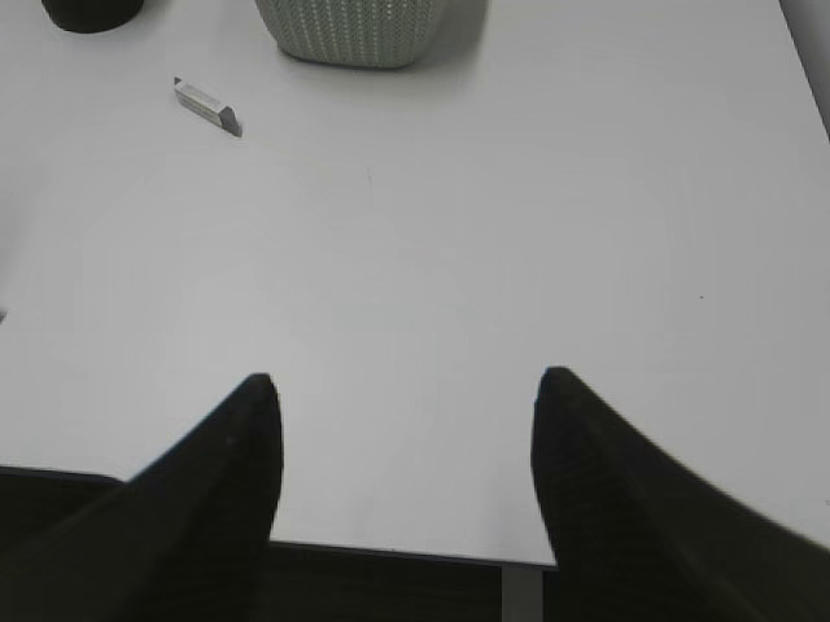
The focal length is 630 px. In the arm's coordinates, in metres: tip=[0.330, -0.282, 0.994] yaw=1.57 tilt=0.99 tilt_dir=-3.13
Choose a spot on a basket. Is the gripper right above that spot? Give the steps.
Basket: pixel (354, 29)
Where the gripper would land: (414, 587)
Gap right in the picture ≈ -0.035 m
Gap up in the picture ≈ 0.346 m
Picture right, in the arm's axes = (cos(yaw), sin(yaw)) = (cos(1.57), sin(1.57)) = (0.001, 1.000)
Picture up, in the arm's axes = (-sin(yaw), cos(yaw)) = (-1.000, 0.001)
Move = gap right × picture right + gap up × picture up = -0.035 × (0.001, 1.000) + 0.346 × (-1.000, 0.001) = (-0.346, -0.035) m
New position = tip + move = (0.330, -0.282) + (-0.346, -0.035) = (-0.016, -0.317) m
Distance to move = √((-0.346)² + (-0.035)²) = 0.348 m
Lined up (within 0.02 m)? 0.348 ≥ 0.02, so no
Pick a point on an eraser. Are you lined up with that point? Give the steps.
Eraser: pixel (206, 106)
Where the gripper would land: (414, 587)
Gap right in the picture ≈ -0.137 m
Gap up in the picture ≈ 0.301 m
Picture right, in the arm's axes = (cos(yaw), sin(yaw)) = (cos(1.57), sin(1.57)) = (0.001, 1.000)
Picture up, in the arm's axes = (-sin(yaw), cos(yaw)) = (-1.000, 0.001)
Move = gap right × picture right + gap up × picture up = -0.137 × (0.001, 1.000) + 0.301 × (-1.000, 0.001) = (-0.301, -0.137) m
New position = tip + move = (0.330, -0.282) + (-0.301, -0.137) = (0.029, -0.419) m
Distance to move = √((-0.301)² + (-0.137)²) = 0.331 m
Lined up (within 0.02 m)? 0.331 ≥ 0.02, so no
